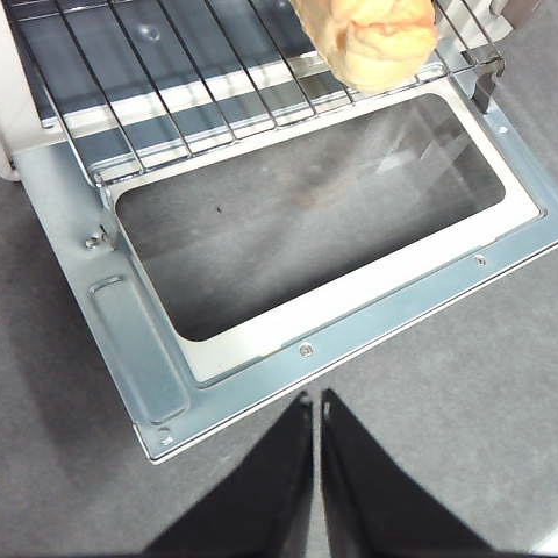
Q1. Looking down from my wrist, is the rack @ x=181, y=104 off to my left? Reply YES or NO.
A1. YES

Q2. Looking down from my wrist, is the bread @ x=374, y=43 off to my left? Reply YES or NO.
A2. NO

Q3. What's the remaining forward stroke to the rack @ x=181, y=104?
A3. Approximately 18.8 centimeters.

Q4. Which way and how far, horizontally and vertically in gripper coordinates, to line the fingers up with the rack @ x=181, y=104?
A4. Left 7.4 centimeters, then up 6.1 centimeters.

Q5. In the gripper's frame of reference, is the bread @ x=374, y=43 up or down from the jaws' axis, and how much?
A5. Up 8.8 centimeters.

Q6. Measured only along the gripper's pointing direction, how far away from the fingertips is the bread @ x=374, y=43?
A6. Roughly 15.4 centimeters.

